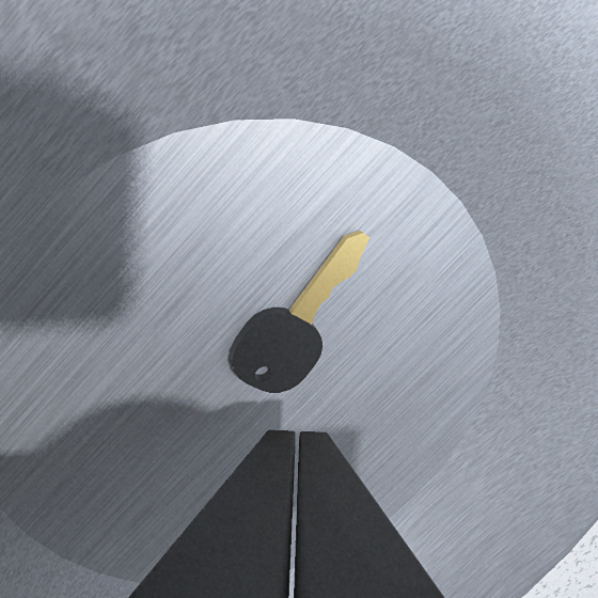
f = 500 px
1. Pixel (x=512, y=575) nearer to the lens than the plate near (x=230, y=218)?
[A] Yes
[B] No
B
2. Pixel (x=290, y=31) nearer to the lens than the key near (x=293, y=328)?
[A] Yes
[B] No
A
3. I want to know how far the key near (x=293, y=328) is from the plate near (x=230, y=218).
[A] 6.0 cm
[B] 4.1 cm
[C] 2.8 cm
C
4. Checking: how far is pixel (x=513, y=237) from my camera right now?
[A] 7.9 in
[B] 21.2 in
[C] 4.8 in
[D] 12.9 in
C
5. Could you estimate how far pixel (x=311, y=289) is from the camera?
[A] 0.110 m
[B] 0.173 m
A
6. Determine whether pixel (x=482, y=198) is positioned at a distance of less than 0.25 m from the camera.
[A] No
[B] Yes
B
